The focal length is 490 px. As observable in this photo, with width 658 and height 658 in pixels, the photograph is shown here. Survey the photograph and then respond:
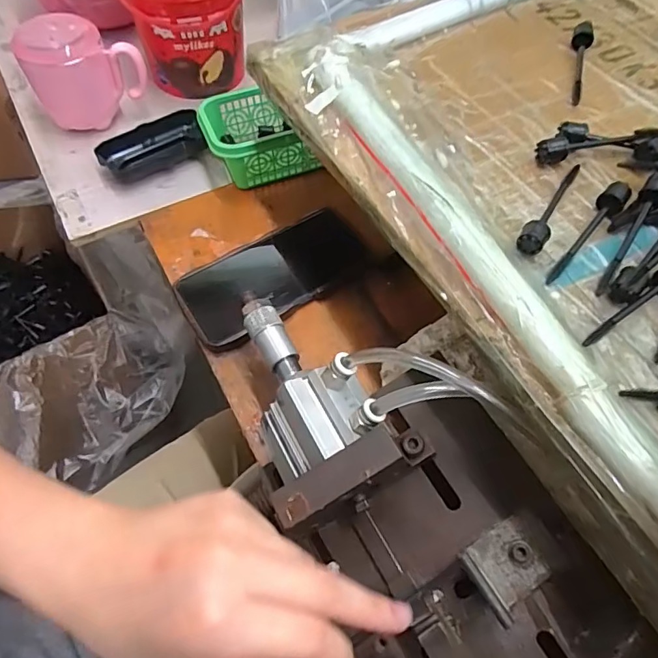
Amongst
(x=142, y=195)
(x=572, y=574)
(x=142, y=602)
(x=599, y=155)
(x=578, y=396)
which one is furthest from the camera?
(x=142, y=195)

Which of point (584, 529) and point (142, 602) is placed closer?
point (142, 602)

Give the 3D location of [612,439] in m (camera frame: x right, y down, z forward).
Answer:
(0.124, 0.048, 0.215)

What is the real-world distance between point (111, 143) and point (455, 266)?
0.390 meters

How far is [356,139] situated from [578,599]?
30.0 centimetres

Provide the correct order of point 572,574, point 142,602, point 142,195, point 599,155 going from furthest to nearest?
point 142,195 → point 599,155 → point 572,574 → point 142,602

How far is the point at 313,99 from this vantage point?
345mm

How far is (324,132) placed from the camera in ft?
1.105

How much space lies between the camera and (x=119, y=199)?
47.5 centimetres

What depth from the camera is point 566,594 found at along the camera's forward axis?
268 millimetres

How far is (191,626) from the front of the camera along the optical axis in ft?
0.586

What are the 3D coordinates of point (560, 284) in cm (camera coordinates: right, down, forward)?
(12.8, -2.5, 27.1)

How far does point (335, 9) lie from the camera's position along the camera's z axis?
43.6 cm

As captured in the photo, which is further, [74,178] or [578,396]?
[74,178]

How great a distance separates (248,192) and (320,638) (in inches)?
15.71

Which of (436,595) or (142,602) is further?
(436,595)

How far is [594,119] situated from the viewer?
344 mm

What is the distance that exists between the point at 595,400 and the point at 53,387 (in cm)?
69.7

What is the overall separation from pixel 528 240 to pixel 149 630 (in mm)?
255

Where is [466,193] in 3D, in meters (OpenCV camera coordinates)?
(0.083, -0.082, 0.297)

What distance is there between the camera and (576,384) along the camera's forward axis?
0.737 ft

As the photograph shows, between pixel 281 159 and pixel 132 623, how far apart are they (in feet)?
1.293

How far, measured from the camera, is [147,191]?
0.487 meters
